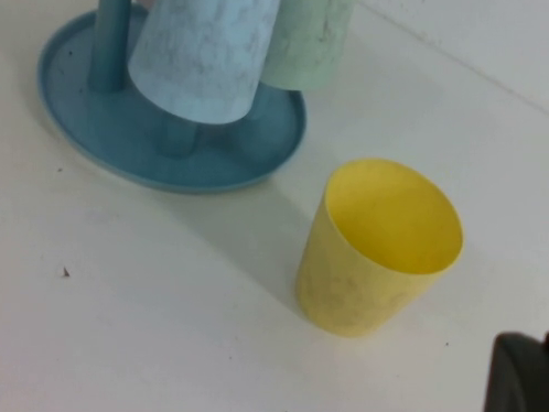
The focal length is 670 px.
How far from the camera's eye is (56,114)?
433 mm

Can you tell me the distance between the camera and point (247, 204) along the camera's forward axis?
0.438 m

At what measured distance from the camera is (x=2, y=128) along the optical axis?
41.8 centimetres

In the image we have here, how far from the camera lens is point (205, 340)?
365 millimetres

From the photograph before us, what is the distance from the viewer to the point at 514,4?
0.588 metres

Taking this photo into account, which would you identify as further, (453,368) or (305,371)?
(453,368)

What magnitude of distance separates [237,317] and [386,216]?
0.342ft

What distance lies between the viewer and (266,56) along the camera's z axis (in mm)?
415

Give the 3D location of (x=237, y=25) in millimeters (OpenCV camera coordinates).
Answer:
(-19, -95, 351)

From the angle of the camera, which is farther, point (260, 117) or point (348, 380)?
point (260, 117)

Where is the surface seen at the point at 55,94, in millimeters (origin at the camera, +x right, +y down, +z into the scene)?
(-145, -74, 446)

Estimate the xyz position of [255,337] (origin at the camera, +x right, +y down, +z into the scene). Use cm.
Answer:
(-1.1, 7.4, 37.6)

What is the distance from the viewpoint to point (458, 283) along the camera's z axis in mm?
449

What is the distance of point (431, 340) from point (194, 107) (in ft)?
0.659

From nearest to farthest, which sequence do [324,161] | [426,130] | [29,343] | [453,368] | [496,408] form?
1. [496,408]
2. [29,343]
3. [453,368]
4. [324,161]
5. [426,130]

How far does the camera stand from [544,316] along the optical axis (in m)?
0.453

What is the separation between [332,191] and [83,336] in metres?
0.150

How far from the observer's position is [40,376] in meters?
0.327

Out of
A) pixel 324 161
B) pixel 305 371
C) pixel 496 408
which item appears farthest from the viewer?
pixel 324 161

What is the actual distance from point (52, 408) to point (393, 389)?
0.183 meters

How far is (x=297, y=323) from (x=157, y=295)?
8.2cm

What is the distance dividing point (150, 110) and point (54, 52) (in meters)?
0.081

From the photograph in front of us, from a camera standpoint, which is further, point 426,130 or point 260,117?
point 426,130
